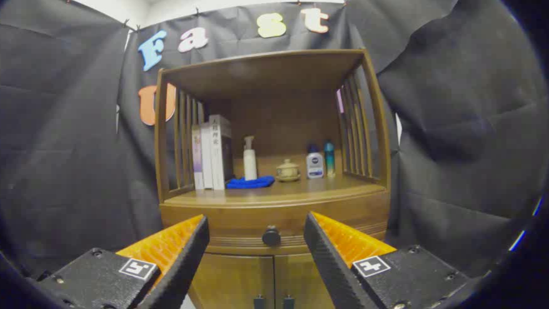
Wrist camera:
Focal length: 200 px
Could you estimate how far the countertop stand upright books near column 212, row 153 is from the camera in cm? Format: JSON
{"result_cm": 61.5}
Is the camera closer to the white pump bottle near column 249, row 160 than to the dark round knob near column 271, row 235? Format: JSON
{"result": false}
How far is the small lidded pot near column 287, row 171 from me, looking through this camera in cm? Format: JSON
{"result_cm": 68.5}
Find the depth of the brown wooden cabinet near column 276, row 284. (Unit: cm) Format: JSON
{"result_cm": 39.4}
